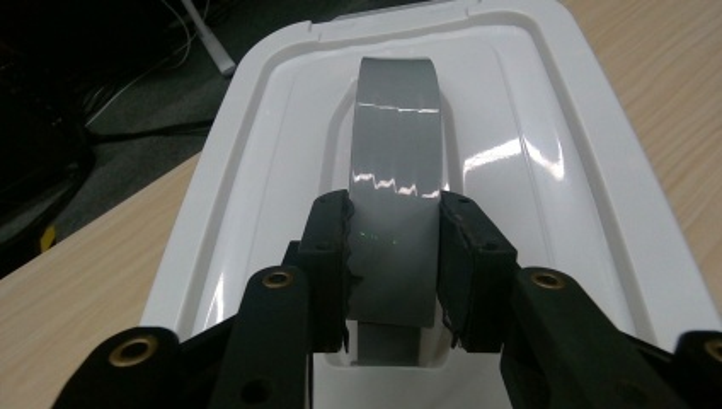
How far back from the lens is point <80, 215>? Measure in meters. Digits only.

1.30

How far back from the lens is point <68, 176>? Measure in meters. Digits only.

1.41

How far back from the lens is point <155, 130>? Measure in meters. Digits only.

1.48

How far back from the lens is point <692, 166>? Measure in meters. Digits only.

0.26

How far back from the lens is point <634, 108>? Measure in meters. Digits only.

0.29

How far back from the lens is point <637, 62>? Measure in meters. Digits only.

0.32

